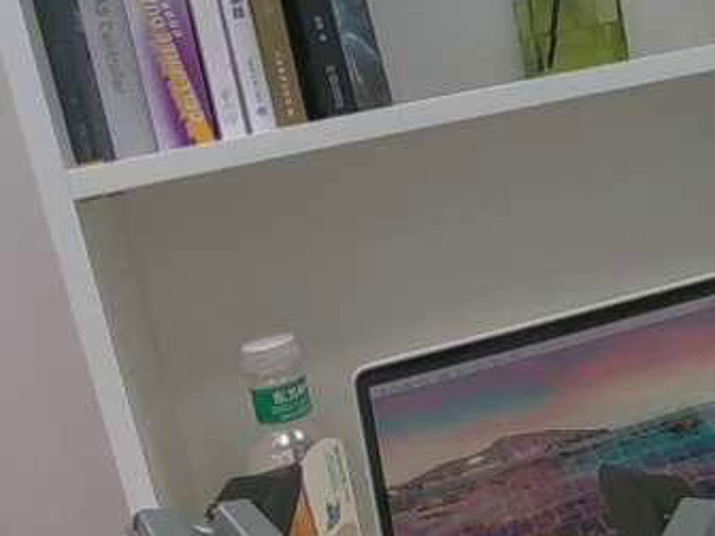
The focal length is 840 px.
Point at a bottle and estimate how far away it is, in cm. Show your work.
Pixel: (571, 24)
Opposite edges: (518, 19), (621, 2)
Span in pixels = √((621 - 518)² + (19 - 2)²) = 104 px
Actual span ≈ 9.8 cm
Distance from the camera = focal length × actual span / span in pixels = 840 × 9.8 / 104 = 79.2 cm
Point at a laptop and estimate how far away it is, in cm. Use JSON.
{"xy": [679, 381], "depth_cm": 51.2}
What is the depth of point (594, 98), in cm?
83.1
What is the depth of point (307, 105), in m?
0.599
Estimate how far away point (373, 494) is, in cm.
41.4
